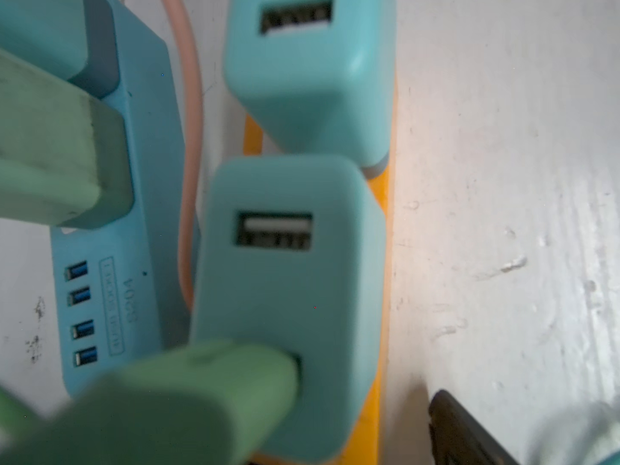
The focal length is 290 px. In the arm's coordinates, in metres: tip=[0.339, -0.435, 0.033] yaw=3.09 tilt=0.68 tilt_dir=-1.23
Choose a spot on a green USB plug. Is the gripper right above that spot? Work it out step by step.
Green USB plug: at (193, 389)
Going straight down, the gripper lands at: (331, 385)
Offset right in the picture ~ 0.008 m (measured in the arm's xy plane; from this camera angle, the point appears left of the landing spot)
Offset up in the picture ~ 0.025 m
Picture right, in the arm's axes = (cos(yaw), sin(yaw)) = (cos(3.09), sin(3.09)) = (-0.999, 0.052)
Picture up, in the arm's axes = (-sin(yaw), cos(yaw)) = (-0.052, -0.999)
Move = offset right * picture right + offset up * picture up = 0.008 * (-0.999, 0.052) + 0.025 * (-0.052, -0.999) = (-0.009, -0.025) m
Target = tip + move = (0.339, -0.435) + (-0.009, -0.025) = (0.330, -0.460) m
Length of the move = sqrt((-0.009)**2 + (-0.025)**2) = 0.027 m
Lined up (within 0.02 m)? 0.027 >= 0.02, so no
